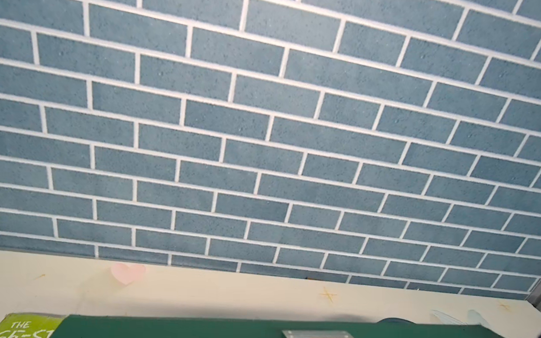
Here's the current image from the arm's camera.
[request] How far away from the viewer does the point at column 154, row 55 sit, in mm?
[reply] 358 millimetres
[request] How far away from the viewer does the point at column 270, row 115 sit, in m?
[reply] 0.423 metres
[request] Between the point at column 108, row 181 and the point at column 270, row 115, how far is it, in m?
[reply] 0.247 metres
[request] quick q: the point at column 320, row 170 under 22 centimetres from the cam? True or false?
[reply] false
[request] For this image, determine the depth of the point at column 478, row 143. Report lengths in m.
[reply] 0.514 metres
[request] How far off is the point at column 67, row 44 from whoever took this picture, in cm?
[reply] 33.1 centimetres
